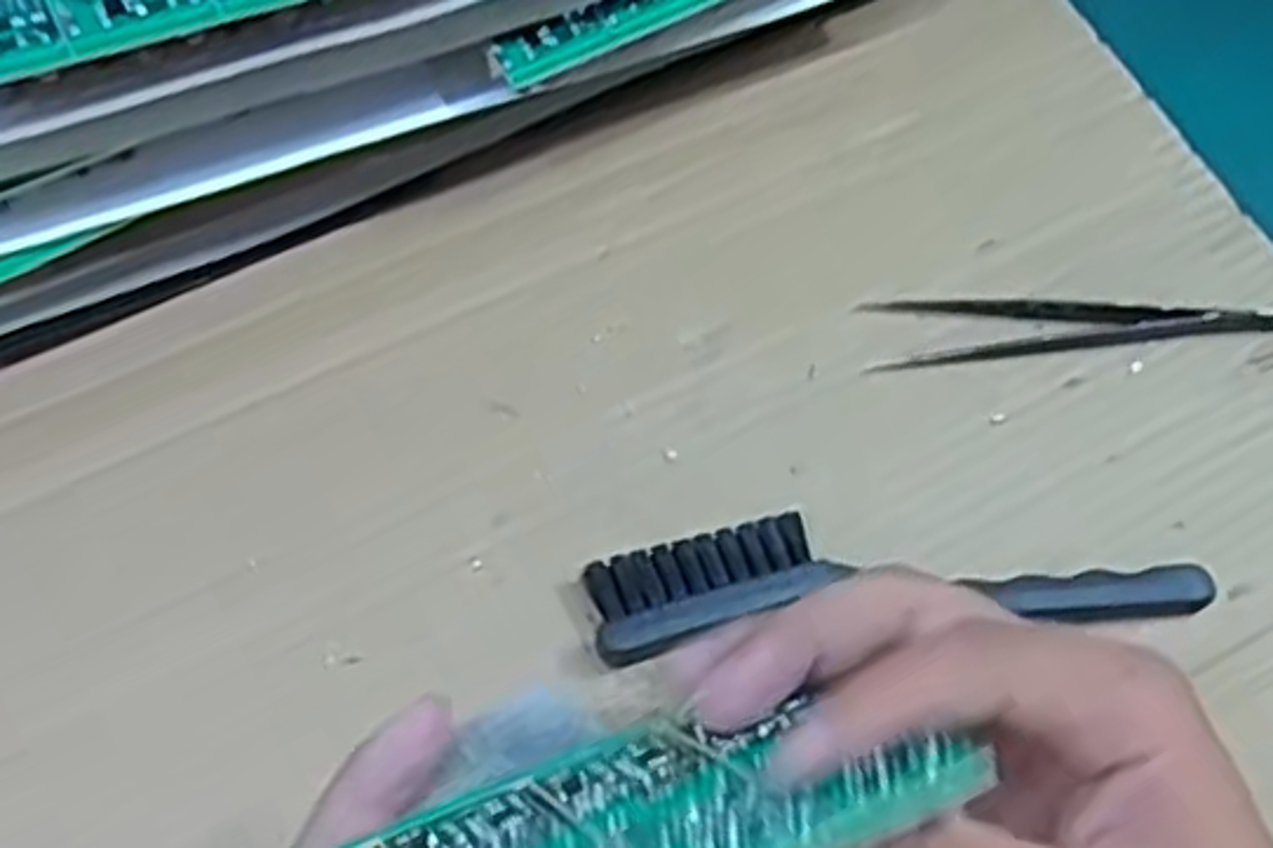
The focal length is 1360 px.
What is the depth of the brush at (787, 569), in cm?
37.1
